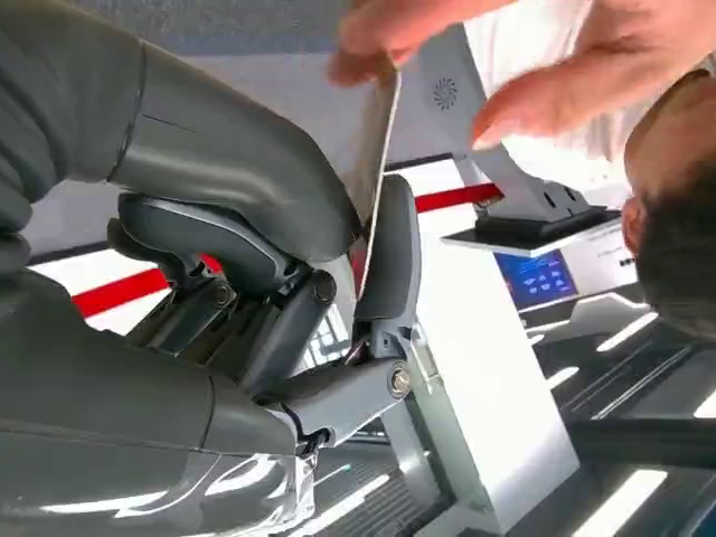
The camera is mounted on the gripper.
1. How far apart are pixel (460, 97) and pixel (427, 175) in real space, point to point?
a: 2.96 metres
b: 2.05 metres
b: 2.05 metres
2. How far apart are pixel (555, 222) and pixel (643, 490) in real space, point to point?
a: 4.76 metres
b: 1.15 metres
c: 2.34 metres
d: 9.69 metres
c: 2.34 metres
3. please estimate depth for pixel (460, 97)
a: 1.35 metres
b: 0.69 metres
a: 1.35 metres
